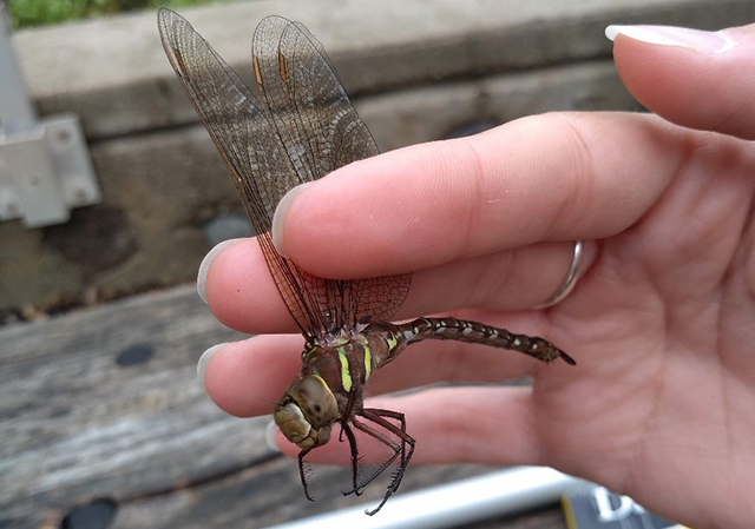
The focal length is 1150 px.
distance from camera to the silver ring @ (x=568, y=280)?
17.7 cm.
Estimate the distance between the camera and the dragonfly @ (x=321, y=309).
16.6 cm.
